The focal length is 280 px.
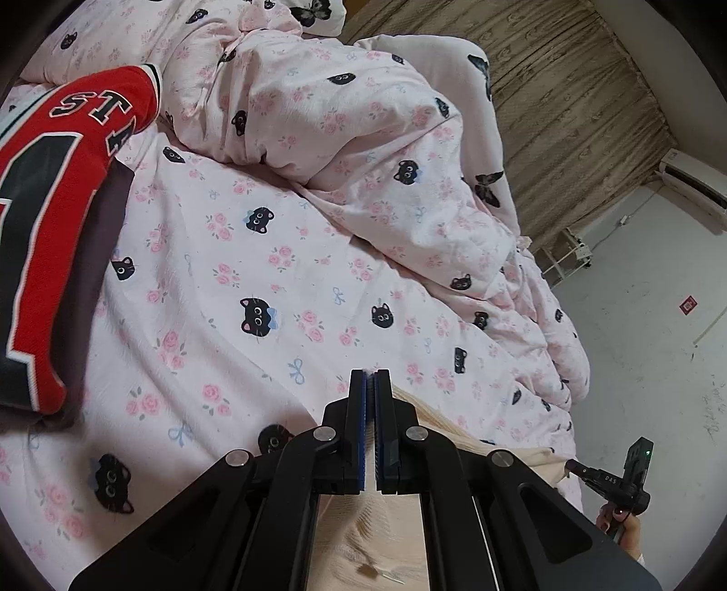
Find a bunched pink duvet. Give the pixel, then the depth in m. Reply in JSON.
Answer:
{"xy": [346, 123], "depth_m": 0.245}

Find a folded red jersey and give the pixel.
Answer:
(50, 218)

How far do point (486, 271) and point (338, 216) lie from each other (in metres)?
0.216

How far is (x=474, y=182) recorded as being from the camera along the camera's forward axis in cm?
61.9

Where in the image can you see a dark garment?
(98, 255)

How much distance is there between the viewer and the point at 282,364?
0.199 metres

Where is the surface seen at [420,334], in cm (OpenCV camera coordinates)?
(6.5, 3.2, 31.6)

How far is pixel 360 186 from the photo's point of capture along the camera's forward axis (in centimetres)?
29.5

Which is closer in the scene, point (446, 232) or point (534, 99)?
point (446, 232)

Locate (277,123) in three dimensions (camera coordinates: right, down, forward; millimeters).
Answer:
(-90, -191, 236)

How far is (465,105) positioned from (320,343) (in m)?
0.606

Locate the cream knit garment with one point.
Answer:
(364,532)

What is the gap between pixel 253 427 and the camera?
153 mm

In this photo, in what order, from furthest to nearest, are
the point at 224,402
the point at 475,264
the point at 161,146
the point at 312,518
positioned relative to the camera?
1. the point at 475,264
2. the point at 161,146
3. the point at 224,402
4. the point at 312,518

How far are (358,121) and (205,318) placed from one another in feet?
0.787

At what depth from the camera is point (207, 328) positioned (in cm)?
15.7

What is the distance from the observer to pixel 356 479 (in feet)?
0.214

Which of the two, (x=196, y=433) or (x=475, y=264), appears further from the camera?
(x=475, y=264)

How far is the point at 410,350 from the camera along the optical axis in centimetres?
29.9

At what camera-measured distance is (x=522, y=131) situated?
1428 millimetres

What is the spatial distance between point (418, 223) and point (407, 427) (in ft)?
0.829
